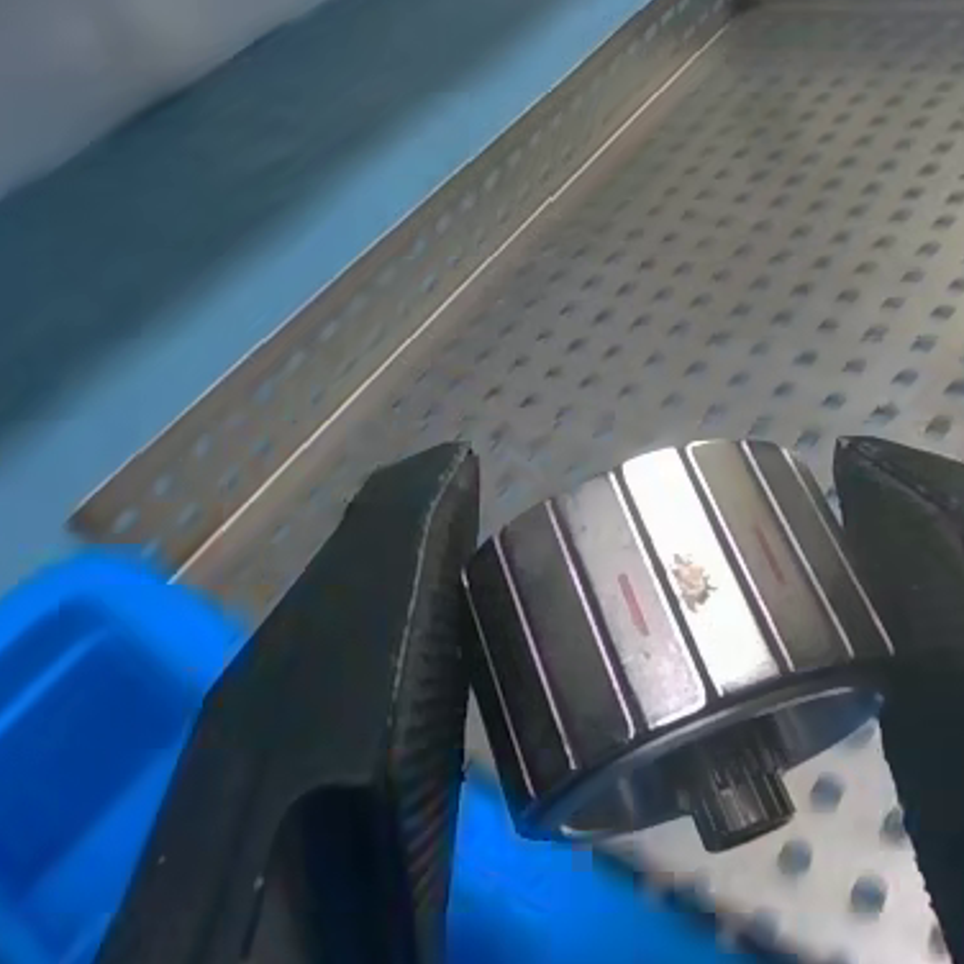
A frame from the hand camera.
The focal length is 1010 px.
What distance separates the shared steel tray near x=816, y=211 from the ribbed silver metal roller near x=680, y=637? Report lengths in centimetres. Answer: About 29.5 centimetres.
